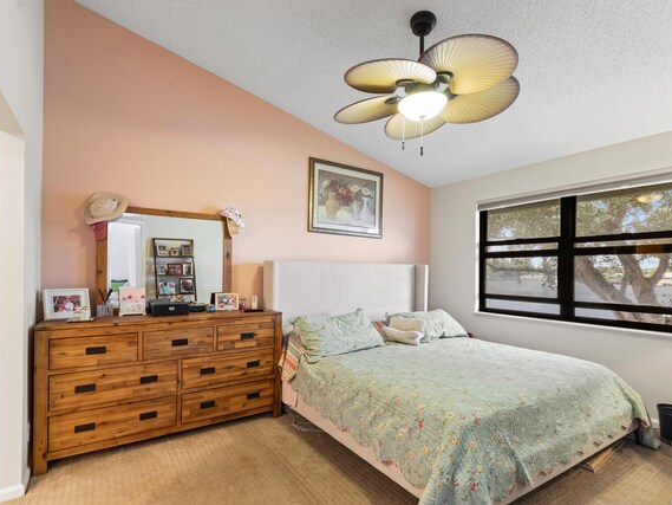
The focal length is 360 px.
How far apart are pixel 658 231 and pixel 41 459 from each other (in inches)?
194

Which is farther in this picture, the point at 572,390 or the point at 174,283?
the point at 174,283

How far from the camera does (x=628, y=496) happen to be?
2171 mm

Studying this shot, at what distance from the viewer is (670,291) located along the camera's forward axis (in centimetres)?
306

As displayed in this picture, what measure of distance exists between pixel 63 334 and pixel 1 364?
331 mm

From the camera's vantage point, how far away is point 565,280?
3.65 m

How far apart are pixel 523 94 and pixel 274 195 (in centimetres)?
232

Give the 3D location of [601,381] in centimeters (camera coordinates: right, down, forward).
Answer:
(183, 89, 251)

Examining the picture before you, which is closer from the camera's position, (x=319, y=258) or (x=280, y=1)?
(x=280, y=1)

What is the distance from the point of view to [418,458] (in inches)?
71.6

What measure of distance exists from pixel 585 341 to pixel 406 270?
6.20 ft

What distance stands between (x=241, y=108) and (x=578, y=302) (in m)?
3.79

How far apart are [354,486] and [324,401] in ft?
1.84

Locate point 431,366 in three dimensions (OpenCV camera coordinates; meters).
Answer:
(0.70, 0.83, 2.64)

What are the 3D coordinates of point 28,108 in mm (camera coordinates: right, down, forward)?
(-1863, -873, 2140)

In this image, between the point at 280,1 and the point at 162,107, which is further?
the point at 162,107

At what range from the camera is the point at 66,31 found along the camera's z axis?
8.85 ft

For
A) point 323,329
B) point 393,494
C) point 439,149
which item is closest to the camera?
point 393,494

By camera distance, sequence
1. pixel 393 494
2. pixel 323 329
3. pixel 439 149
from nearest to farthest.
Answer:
pixel 393 494 → pixel 323 329 → pixel 439 149

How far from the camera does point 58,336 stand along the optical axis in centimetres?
226

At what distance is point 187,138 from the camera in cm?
318

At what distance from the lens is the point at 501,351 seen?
314 centimetres

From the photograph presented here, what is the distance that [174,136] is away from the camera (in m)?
3.12
